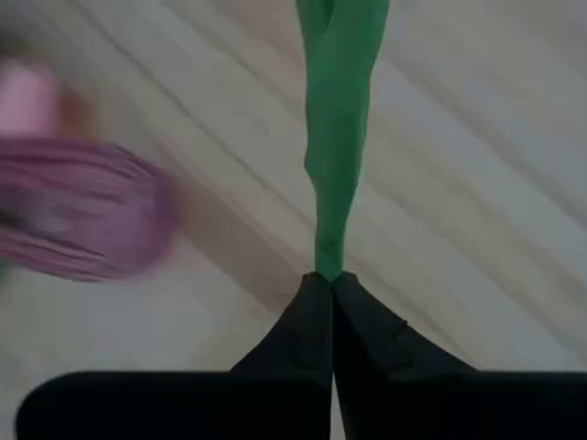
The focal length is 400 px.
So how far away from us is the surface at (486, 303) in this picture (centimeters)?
Roughly 19.9 centimeters from the viewpoint.
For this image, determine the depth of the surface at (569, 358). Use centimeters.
About 19.3 centimeters from the camera.
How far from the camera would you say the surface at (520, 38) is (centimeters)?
I'd say 21.1 centimeters.
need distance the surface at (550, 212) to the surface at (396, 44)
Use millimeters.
120 millimeters or so.
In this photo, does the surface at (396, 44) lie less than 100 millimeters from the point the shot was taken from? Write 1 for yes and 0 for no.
0
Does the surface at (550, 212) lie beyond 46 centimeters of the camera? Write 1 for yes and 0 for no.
0
